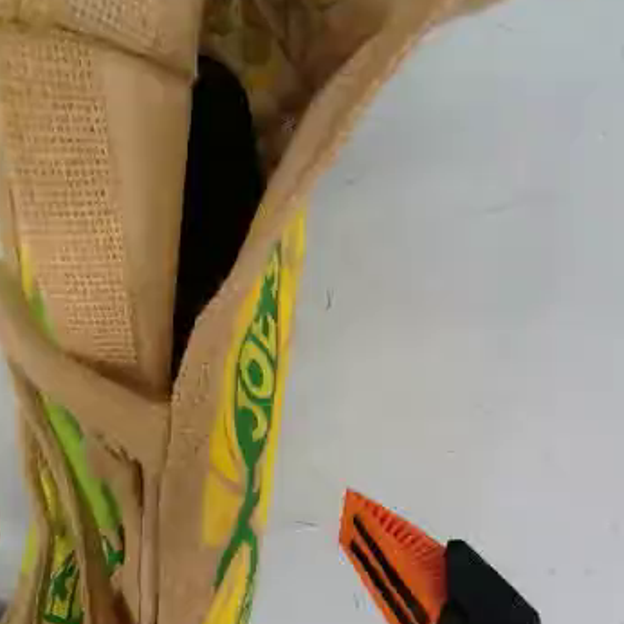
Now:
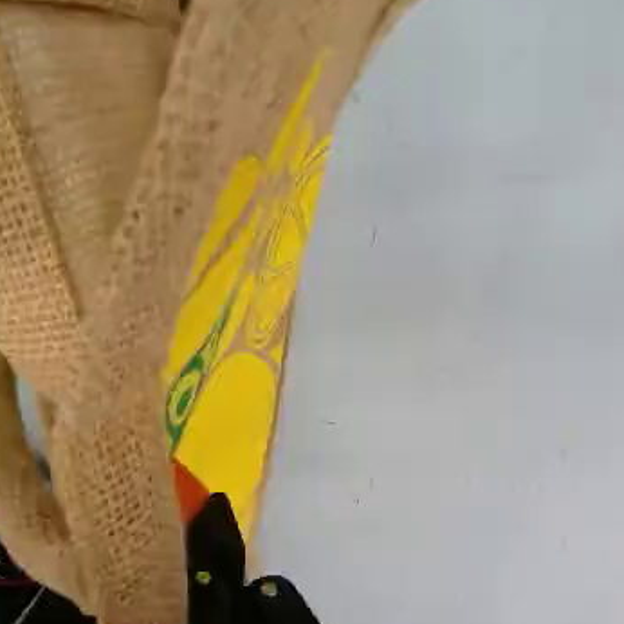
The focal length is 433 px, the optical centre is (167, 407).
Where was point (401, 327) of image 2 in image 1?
[383, 407]
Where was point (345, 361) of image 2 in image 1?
[315, 454]
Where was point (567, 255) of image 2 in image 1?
[601, 294]
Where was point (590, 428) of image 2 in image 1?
out of view
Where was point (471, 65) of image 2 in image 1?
[437, 58]
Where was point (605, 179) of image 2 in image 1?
out of view
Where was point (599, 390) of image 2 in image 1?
out of view
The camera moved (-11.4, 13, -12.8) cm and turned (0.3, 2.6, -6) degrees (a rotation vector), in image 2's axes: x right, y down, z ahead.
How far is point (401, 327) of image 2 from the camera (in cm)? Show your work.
Same point in image 1: (383, 407)
Lens distortion: small
With the camera's turn undone = (383, 407) rotated by (-0.3, -2.6, 6) degrees = (358, 430)
Shift in y = 430 − 327 = 103 px
Pixels from centre = 430 − 407 = 23 px
Depth = (focal length × move down − pixels from centre × move ahead) ÷ shift = (433 × 13 − 23 × (-12.8)) ÷ 103 = (5629 − (-294.4)) ÷ 103 = 5923.4 ÷ 103 = 57.5 cm
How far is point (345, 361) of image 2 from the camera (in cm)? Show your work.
Same point in image 1: (315, 454)
Lens distortion: small
With the camera's turn undone = (315, 454) rotated by (-0.3, -2.6, 6) degrees = (288, 470)
Shift in y = 470 − 361 = 109 px
Pixels from centre = 470 − 407 = 63 px
Depth = (focal length × move down − pixels from centre × move ahead) ÷ shift = (433 × 13 − 63 × (-12.8)) ÷ 109 = (5629 − (-806.4)) ÷ 109 = 6435.4 ÷ 109 = 59.0 cm
